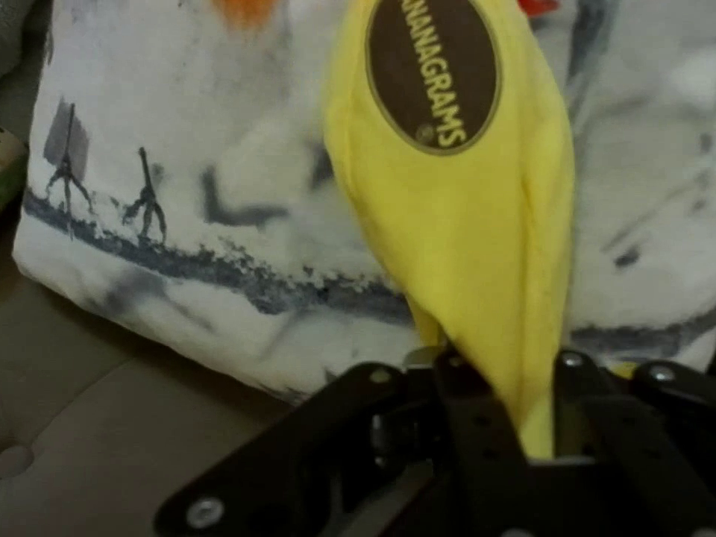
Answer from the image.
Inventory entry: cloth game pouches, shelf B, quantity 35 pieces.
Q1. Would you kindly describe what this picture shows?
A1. A black gripper holds a yellow cloth pouch with a dark oval label above a white fabric item painted with grey and black marks, which rests on a grey-brown upholstered surface.

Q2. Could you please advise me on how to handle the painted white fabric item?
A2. Lift it gently with clean, dry hands and avoid rubbing the painted marks.

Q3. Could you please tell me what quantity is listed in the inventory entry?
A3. The listed quantity is 35 pieces.

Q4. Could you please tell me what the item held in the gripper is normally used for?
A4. It is a pouch normally used to store and carry the letter tiles of a word game.

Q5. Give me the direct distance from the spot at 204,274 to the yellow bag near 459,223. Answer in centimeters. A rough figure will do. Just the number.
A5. 15

